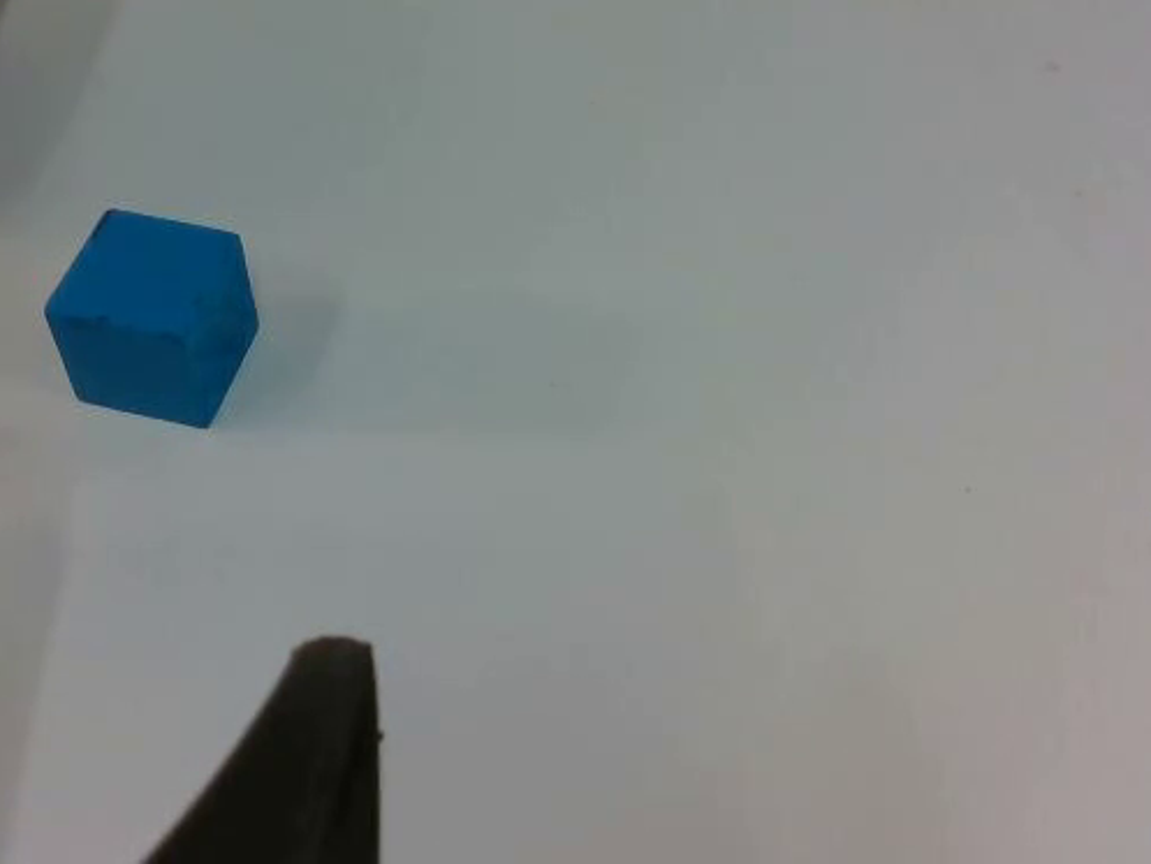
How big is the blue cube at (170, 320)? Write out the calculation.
Actual size: about 7.1 cm
Edges: (51, 295), (251, 337)
Size in the image = sqrt((251 - 51)^2 + (337 - 295)^2) = 204 px
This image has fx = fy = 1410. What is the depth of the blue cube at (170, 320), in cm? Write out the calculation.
Depth = focal length * actual size / size in the image = 1410 * 7.1 / 204 = 49.1 cm
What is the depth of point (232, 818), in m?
0.09
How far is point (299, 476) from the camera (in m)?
0.47
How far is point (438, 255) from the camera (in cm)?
52.8
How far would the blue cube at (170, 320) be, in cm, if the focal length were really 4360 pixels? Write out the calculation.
Depth = focal length * actual size / size in the image = 4360 * 7.1 / 204 = 151.7 cm
